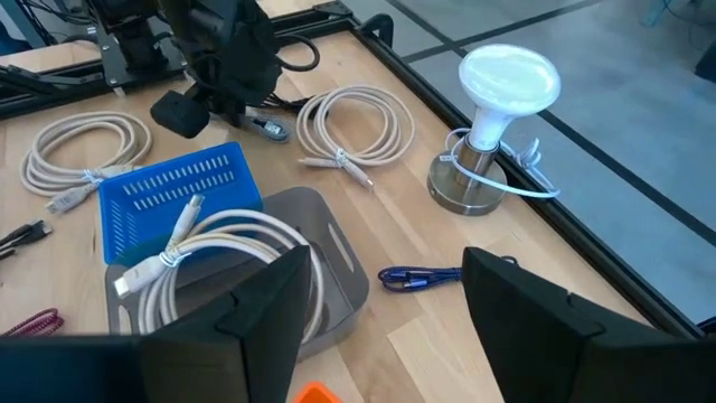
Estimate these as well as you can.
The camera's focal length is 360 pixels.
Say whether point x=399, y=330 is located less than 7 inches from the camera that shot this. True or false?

false

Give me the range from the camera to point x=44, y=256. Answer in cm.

Its depth is about 40.0 centimetres.

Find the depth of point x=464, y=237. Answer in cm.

I'd estimate 42.5 centimetres.

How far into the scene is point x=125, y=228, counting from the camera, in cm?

Somewhere near 38.7 centimetres.

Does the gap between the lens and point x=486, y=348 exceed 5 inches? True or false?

false

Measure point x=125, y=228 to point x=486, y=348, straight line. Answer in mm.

Close to 407 millimetres.

